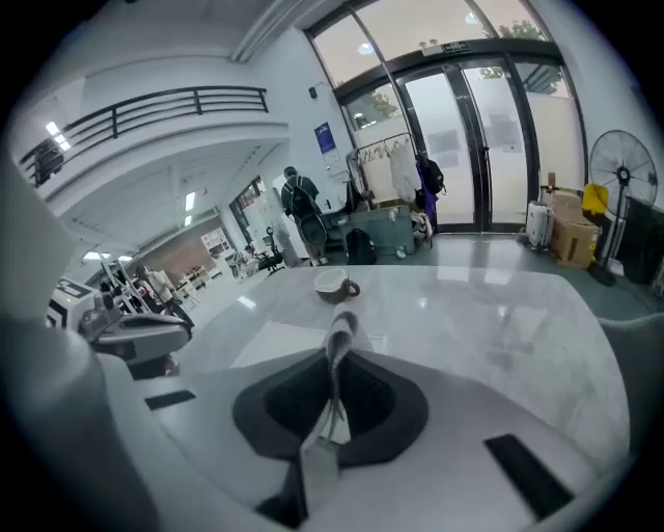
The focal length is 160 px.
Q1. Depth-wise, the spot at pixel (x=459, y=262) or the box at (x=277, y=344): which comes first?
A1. box at (x=277, y=344)

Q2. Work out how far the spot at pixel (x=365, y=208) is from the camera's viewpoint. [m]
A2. 2.44

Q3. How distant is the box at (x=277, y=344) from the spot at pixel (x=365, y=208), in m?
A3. 2.54

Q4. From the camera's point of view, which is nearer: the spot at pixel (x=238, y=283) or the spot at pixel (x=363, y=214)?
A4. spot at pixel (x=363, y=214)

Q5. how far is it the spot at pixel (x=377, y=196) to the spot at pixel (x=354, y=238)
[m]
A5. 1.02

